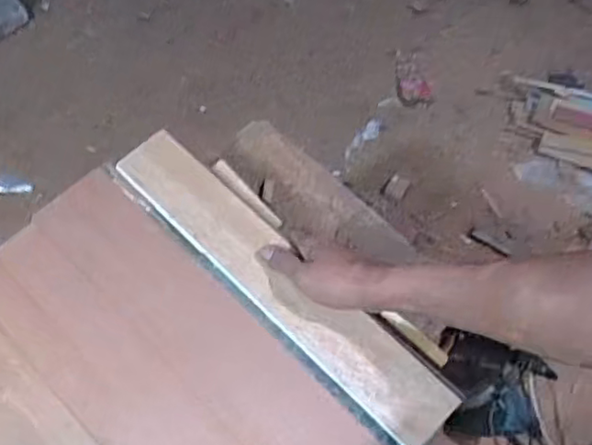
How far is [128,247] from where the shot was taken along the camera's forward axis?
0.675 meters

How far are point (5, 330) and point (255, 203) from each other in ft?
0.961

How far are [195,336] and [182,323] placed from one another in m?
0.019

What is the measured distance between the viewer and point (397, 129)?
1942mm

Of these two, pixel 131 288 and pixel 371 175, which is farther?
pixel 371 175

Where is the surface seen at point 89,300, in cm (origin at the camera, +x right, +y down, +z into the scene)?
(-21.1, 8.0, 64.2)

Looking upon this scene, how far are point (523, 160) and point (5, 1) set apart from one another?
1585 millimetres

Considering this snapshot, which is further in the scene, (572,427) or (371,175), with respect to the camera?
(371,175)

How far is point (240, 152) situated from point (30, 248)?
30.2 centimetres

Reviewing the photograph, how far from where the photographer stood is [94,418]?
586mm

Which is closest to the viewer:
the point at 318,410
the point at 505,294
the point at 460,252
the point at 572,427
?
the point at 505,294

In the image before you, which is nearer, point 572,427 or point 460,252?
point 572,427

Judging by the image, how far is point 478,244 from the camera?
70.41 inches

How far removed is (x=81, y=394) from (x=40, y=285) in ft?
0.411

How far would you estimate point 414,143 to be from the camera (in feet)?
6.341

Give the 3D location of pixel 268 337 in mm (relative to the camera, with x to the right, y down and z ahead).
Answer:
(-28, 115, 637)

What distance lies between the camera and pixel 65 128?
188.9 cm

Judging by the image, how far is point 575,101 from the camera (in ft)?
6.741

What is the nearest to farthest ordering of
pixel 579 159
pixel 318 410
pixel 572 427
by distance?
1. pixel 318 410
2. pixel 572 427
3. pixel 579 159

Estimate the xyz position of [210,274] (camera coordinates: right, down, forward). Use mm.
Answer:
(-90, 56, 671)

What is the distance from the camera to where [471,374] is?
1311 mm

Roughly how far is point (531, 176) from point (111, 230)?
151.7 cm

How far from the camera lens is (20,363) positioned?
1.978 feet
